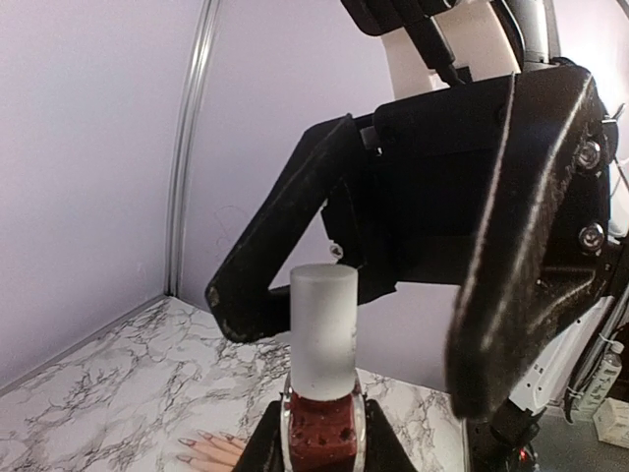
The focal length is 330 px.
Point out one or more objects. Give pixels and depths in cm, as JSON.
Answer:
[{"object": "small polish bottle", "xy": [322, 433], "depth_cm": 6.7}, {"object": "frosted white cap", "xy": [322, 329], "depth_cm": 6.7}]

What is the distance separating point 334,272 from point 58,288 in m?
0.617

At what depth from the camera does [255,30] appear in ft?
1.942

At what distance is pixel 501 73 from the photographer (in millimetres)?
130

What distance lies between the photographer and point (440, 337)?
64.6 cm

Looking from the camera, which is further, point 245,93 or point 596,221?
point 245,93

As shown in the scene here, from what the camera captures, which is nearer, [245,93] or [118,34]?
[118,34]

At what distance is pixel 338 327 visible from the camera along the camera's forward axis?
6.7 centimetres

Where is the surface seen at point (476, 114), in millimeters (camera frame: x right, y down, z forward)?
(46, -38, 87)

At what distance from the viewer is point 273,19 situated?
1.889 ft

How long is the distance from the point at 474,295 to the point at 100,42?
0.624m

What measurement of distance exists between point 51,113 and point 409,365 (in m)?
0.827

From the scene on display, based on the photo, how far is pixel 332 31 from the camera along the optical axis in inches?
21.78

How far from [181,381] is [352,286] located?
1.802 feet

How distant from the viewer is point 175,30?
1.779 ft

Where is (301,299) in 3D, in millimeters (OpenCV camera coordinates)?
(-4, 12, 69)

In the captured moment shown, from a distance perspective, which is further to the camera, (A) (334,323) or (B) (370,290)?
(B) (370,290)

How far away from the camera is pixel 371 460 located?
6.3cm
